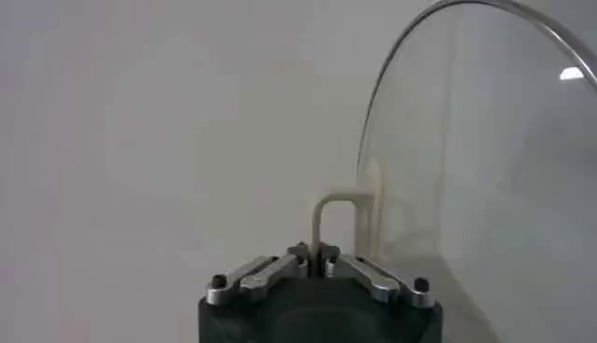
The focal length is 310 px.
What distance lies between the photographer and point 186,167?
664 millimetres

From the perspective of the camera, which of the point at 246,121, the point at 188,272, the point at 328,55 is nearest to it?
the point at 328,55

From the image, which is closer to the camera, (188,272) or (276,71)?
(276,71)

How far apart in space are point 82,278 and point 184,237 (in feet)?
0.96

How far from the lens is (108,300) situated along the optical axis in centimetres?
76.1

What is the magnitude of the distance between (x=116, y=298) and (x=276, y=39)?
72.2 cm

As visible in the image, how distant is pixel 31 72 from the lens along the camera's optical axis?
62.4 cm

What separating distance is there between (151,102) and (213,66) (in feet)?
0.51

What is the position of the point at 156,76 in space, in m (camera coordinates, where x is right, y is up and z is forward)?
(-0.284, 0.193, 0.621)

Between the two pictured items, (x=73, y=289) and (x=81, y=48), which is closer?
(x=81, y=48)

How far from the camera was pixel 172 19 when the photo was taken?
23.08 inches

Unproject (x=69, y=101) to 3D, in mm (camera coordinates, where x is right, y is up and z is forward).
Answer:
(-480, 150, 646)

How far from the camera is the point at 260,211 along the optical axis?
66.3cm

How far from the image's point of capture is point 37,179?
68.2cm

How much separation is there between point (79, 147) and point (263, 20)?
0.48 metres

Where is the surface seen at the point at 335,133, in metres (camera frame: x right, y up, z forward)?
(0.076, 0.074, 0.599)

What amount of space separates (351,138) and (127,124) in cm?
47.0

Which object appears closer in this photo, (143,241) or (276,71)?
(276,71)

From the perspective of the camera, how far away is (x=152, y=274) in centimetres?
73.9

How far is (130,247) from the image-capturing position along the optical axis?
0.72 m

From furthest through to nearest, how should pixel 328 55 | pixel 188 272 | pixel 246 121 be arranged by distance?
pixel 188 272 → pixel 246 121 → pixel 328 55

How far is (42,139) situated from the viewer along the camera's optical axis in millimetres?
662

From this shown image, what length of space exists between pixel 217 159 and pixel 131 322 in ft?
1.65
